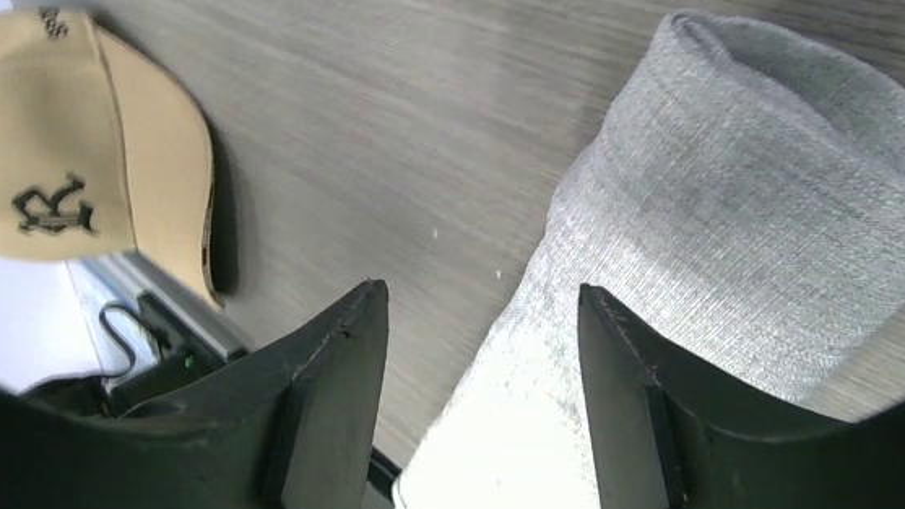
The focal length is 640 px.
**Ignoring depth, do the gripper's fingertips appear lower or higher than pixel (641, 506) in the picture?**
Higher.

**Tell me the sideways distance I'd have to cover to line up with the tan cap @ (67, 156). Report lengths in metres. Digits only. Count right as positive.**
-0.251

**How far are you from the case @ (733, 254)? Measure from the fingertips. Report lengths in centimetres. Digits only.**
6.1

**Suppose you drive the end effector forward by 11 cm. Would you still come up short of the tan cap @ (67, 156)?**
Yes.

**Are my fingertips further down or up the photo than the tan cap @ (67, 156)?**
Down.

